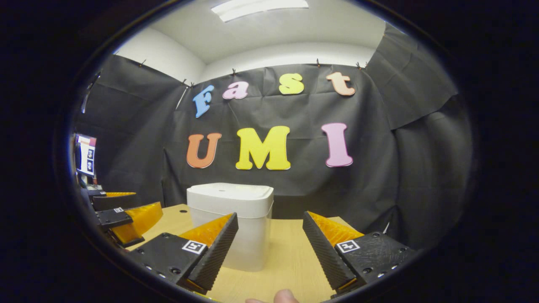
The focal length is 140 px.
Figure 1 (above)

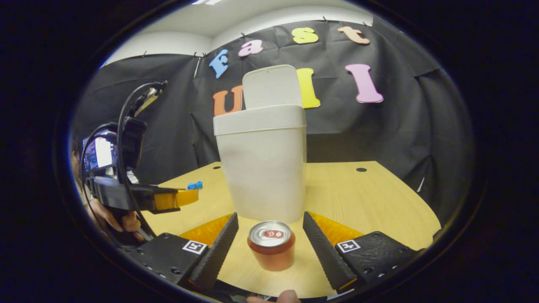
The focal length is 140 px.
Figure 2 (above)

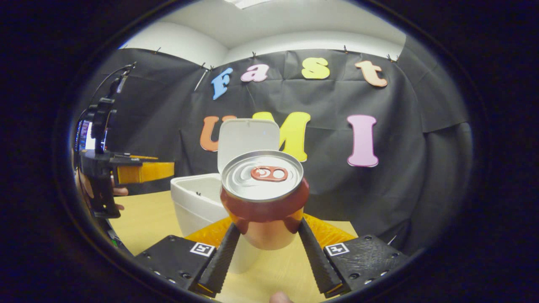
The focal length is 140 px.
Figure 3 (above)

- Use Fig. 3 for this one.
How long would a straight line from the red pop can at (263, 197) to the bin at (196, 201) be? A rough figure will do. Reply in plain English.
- Roughly 0.18 m.
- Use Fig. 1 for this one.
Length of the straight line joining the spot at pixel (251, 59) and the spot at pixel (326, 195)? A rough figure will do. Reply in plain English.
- It's about 2.04 m.
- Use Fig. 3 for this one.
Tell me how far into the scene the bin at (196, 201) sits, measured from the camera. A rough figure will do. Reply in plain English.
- Around 0.19 m.
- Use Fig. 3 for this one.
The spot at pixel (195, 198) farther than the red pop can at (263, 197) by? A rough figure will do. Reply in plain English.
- 0.12 m.
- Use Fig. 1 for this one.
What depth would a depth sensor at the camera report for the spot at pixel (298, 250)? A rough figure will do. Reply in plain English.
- I'd estimate 0.38 m.
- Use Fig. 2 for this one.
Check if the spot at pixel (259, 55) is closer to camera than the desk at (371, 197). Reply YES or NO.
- NO.
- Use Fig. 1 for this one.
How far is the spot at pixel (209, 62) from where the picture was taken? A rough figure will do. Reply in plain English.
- I'd say 1.60 m.
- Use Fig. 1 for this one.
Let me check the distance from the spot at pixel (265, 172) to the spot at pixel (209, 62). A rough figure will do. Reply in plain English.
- It's about 2.40 m.
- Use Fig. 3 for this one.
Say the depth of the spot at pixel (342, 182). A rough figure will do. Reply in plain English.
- It's 0.57 m away.
